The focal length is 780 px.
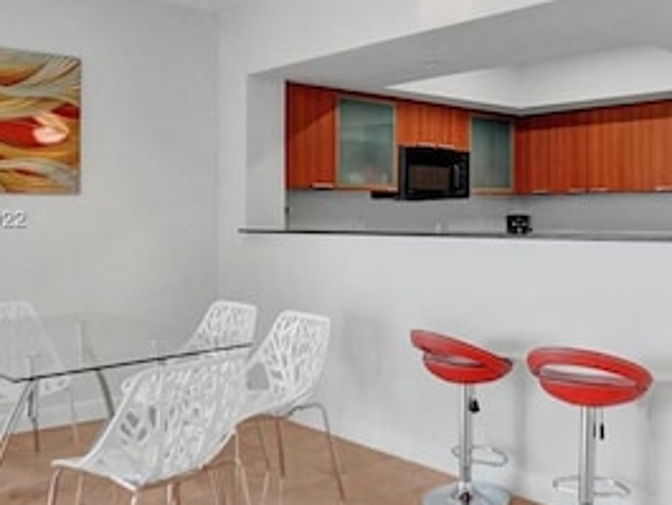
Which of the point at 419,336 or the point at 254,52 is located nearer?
the point at 419,336

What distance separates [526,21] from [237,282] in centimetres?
264

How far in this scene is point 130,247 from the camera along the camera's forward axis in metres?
5.16

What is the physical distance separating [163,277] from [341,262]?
139 cm

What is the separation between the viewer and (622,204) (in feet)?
21.3

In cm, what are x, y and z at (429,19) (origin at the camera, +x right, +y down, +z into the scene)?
(47, -114, 375)

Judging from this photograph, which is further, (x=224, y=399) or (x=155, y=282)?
(x=155, y=282)

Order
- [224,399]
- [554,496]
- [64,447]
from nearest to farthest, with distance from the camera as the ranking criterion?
[224,399] → [554,496] → [64,447]

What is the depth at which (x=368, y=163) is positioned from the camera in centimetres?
590

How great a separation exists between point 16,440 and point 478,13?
3.34 metres

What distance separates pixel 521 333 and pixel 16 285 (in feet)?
9.60

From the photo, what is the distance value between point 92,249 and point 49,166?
0.53 m

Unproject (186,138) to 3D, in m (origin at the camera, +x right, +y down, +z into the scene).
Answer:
(-0.91, -0.74, 5.34)

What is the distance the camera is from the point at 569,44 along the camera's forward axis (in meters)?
3.90

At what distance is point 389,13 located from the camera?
4004 millimetres

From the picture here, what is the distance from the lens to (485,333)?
351 centimetres

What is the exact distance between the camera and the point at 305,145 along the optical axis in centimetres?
555

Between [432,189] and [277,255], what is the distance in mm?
1693

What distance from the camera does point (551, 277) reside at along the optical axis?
319 centimetres

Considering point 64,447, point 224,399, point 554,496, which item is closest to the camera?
point 224,399

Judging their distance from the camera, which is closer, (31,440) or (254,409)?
(254,409)

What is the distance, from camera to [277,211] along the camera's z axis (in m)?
5.38

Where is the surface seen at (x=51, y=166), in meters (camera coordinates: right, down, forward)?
(-1.54, -0.50, 4.89)
